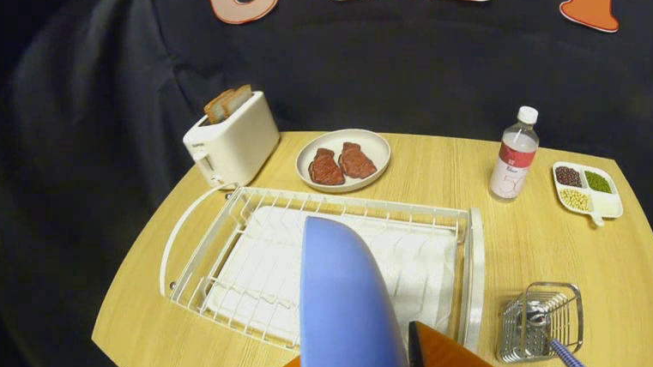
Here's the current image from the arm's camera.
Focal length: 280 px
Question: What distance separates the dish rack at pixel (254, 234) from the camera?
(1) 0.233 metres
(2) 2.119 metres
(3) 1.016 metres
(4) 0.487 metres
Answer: (4) 0.487 metres

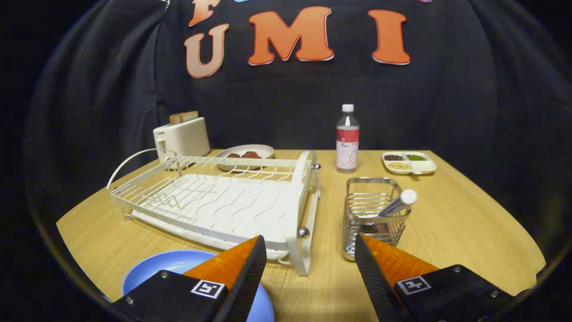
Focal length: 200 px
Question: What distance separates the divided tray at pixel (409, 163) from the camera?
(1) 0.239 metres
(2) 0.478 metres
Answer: (2) 0.478 metres

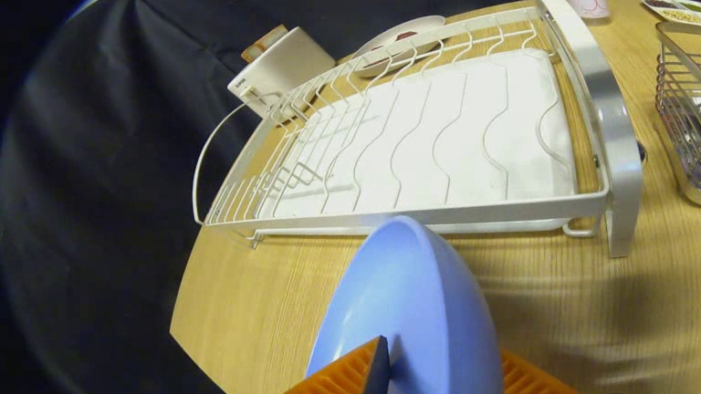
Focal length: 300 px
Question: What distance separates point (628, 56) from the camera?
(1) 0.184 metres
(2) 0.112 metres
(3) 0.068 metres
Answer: (1) 0.184 metres

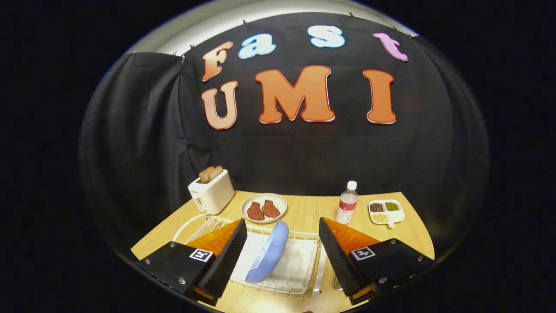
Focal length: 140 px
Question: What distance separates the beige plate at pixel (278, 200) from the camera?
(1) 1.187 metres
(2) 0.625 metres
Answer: (2) 0.625 metres

